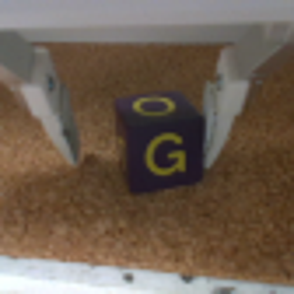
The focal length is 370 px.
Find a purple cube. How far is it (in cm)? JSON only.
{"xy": [159, 134], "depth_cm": 15.9}
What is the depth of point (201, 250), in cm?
14.1
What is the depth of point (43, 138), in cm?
22.1
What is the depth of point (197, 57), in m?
0.352
